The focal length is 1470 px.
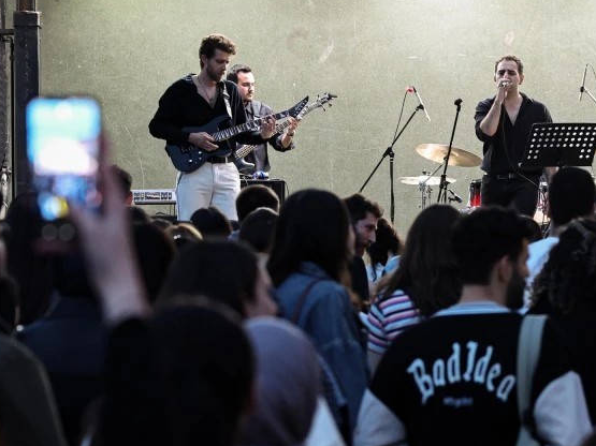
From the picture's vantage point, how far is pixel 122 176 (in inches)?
299

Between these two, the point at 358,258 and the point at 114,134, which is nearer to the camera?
the point at 358,258

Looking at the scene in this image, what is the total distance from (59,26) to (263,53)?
98.3 inches

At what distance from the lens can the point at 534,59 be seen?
59.2 feet

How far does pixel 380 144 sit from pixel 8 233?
1293cm

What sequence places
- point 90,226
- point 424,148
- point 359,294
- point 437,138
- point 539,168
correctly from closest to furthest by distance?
point 90,226 → point 359,294 → point 539,168 → point 424,148 → point 437,138

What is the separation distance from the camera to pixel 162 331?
2.15m

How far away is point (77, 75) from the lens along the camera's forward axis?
60.4 feet

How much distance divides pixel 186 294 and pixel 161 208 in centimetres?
1473

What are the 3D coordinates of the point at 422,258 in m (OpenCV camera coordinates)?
(0.44, 0.13, 5.24)

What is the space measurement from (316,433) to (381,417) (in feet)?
3.50

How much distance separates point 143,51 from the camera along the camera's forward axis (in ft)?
60.0

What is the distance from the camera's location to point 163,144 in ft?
60.9

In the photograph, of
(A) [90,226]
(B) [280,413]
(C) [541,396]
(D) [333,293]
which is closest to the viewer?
(A) [90,226]

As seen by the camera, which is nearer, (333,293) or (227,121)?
(333,293)

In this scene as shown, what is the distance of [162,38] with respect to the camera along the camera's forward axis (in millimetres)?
18222

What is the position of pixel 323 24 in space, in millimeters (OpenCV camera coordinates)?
(319, -2426, 18100)

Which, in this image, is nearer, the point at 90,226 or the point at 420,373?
the point at 90,226

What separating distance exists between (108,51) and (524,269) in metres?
14.2

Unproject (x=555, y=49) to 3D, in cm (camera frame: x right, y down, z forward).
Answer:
(316, -214, 1801)

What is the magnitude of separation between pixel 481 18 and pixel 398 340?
14323mm

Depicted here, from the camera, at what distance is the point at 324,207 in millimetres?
4916

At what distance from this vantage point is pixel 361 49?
18141 millimetres
